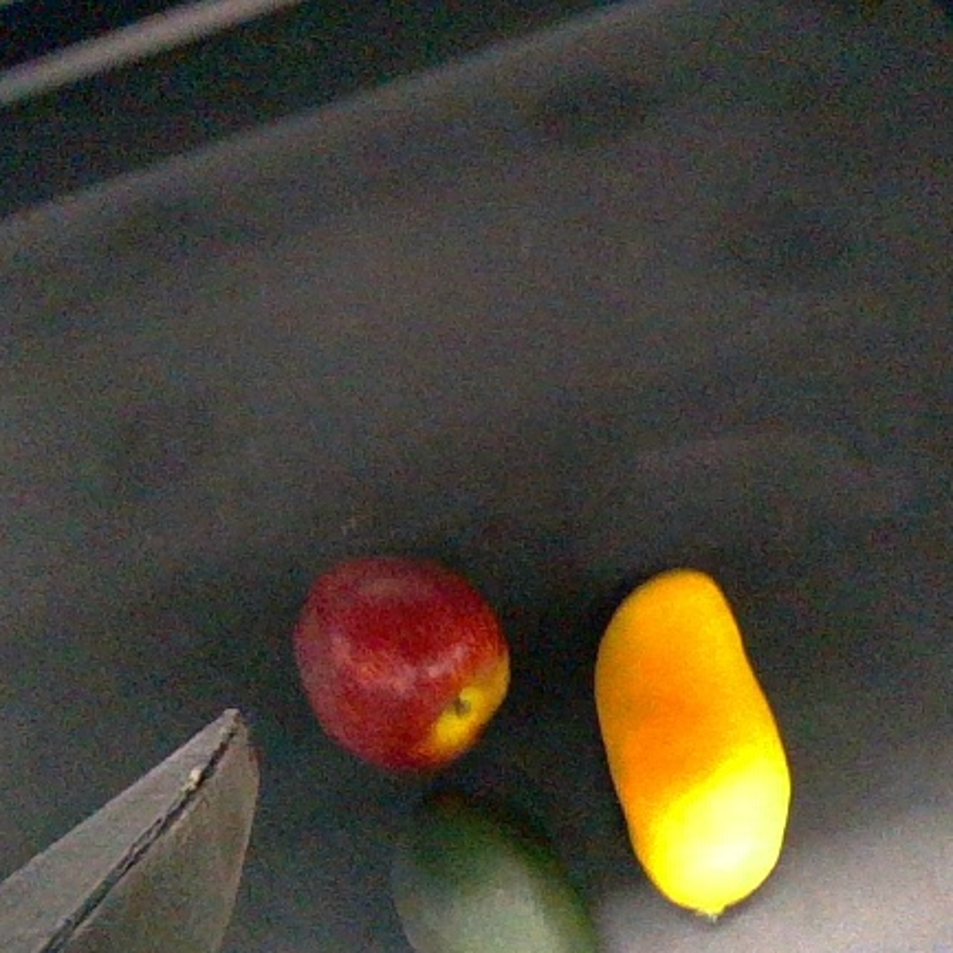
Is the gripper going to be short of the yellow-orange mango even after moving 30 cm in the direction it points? no
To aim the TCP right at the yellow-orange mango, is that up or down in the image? down
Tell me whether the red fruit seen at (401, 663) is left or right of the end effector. left
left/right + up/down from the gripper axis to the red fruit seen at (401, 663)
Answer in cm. 4.6 cm left, 10.3 cm down
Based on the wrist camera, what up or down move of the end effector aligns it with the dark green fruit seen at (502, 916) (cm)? 15.6 cm down
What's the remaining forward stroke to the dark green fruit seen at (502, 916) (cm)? 9.1 cm
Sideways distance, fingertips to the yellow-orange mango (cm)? 4.3 cm right
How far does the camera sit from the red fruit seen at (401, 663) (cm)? 27.7 cm
